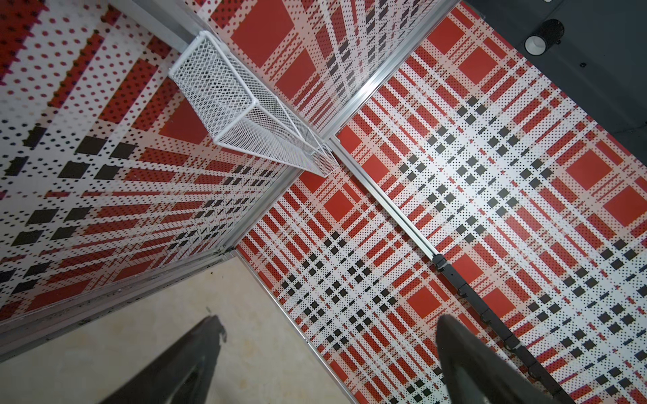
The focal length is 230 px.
(1) What's the range from the camera to the point at x=567, y=332?
Solution: 0.579 m.
(2) Work out how far the point at x=402, y=335 is from the camera's viewpoint.
Solution: 0.692 m.
(3) farther from camera: the point at x=133, y=40 or the point at x=111, y=295?
Solution: The point at x=111, y=295.
(4) For this image, determine the depth of the point at x=187, y=252.
Solution: 0.621 m.
(5) Calculate the distance from the point at x=75, y=135 to the point at x=111, y=295.
Solution: 0.375 m.
(6) Depth estimate for the point at x=75, y=135, please.
Solution: 0.216 m.
(7) I want to know how far the point at x=132, y=71 is from the camera.
Solution: 0.210 m.
